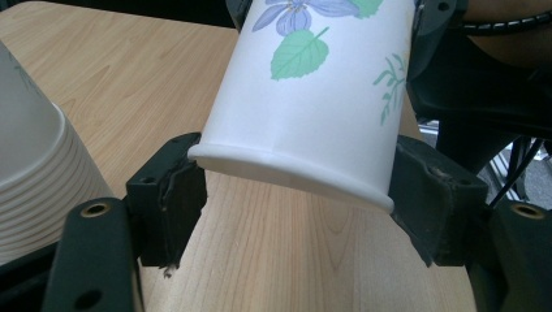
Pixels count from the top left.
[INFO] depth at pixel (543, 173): 35 inches
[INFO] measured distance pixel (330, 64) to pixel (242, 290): 7 inches
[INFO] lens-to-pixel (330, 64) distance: 3 inches
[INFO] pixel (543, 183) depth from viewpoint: 34 inches
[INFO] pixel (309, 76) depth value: 3 inches
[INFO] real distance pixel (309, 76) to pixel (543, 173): 47 inches
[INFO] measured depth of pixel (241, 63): 3 inches
